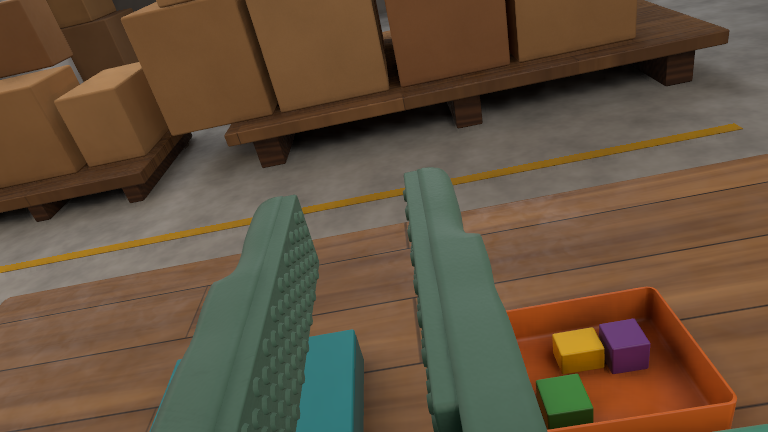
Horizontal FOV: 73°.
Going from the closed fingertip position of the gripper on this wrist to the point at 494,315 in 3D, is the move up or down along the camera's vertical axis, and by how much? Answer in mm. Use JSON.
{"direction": "down", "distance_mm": 21}

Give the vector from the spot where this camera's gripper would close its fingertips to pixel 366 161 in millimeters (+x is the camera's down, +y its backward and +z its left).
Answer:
(-315, -2940, 97)

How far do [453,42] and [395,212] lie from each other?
115.6 centimetres

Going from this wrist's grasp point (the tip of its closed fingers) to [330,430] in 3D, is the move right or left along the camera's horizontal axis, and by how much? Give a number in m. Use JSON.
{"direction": "left", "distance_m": 0.045}

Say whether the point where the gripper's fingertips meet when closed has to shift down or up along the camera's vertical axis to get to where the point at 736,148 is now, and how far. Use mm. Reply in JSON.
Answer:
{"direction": "up", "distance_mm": 301}

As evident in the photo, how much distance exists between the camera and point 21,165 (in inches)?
130.41

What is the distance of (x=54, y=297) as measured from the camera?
3.015ft

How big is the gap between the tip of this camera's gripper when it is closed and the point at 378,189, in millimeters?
2611

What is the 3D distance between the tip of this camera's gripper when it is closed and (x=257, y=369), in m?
0.072

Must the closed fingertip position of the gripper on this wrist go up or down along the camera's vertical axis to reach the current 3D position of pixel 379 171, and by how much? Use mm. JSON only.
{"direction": "up", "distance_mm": 244}

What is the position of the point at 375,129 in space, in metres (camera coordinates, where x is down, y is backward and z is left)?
(-0.578, -3.493, 0.057)

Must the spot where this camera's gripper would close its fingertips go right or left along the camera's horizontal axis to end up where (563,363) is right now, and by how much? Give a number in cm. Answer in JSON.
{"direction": "right", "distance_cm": 19.5}

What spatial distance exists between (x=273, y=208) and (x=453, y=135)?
3095mm

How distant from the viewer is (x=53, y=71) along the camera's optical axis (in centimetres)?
335.4

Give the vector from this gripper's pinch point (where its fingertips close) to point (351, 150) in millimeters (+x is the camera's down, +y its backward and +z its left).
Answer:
(-404, -3127, 197)

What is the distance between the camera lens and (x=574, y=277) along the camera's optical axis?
2.263 feet

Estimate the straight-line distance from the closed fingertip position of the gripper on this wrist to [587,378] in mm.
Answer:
493

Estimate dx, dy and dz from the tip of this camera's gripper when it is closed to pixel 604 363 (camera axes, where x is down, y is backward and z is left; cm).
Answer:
(16.5, -41.5, -24.3)

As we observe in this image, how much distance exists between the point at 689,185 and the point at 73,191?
3.361m

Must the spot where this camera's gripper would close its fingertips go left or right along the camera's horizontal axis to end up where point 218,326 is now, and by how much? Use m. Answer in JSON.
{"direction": "left", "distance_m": 0.022}
